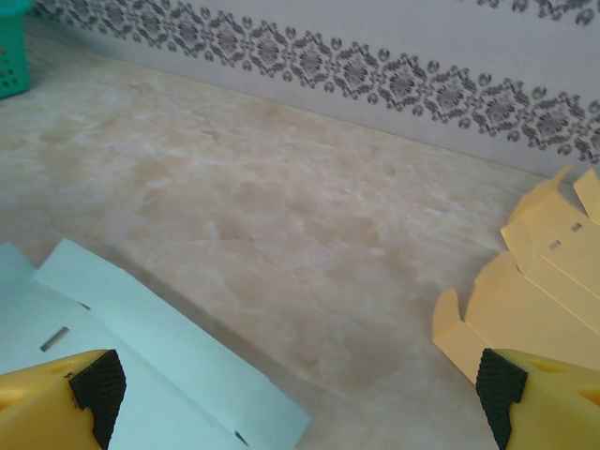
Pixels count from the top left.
Query: Camera distance of the spot at (x=164, y=233)? Use a full sentence.
Result: From the lens, the spot at (x=164, y=233) is about 34.7 centimeters away.
Query: Camera distance of the spot at (x=340, y=410)? Use a full sentence.
Result: From the lens, the spot at (x=340, y=410) is about 25.5 centimeters away.
Query: Camera distance of the spot at (x=83, y=82)? Use a full sentence.
Result: From the lens, the spot at (x=83, y=82) is about 51.8 centimeters away.
Query: Camera distance of the spot at (x=331, y=416)? Use a full sentence.
Result: From the lens, the spot at (x=331, y=416) is about 25.1 centimeters away.
Query: Camera distance of the spot at (x=115, y=322)? Use a full sentence.
Result: From the lens, the spot at (x=115, y=322) is about 27.1 centimeters away.
